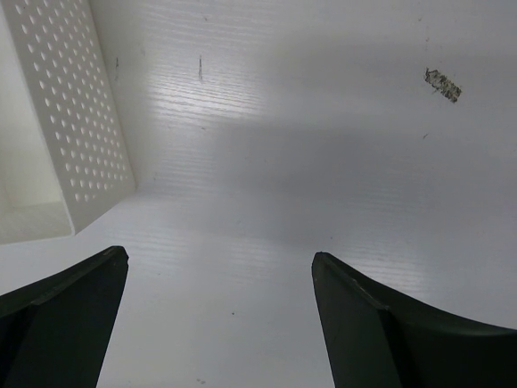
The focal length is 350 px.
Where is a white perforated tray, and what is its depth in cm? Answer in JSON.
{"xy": [38, 165], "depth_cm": 29.5}
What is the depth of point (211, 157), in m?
0.279
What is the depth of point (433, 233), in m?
0.283
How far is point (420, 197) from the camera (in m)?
0.274
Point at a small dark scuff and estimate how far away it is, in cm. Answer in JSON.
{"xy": [437, 79], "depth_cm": 24.6}
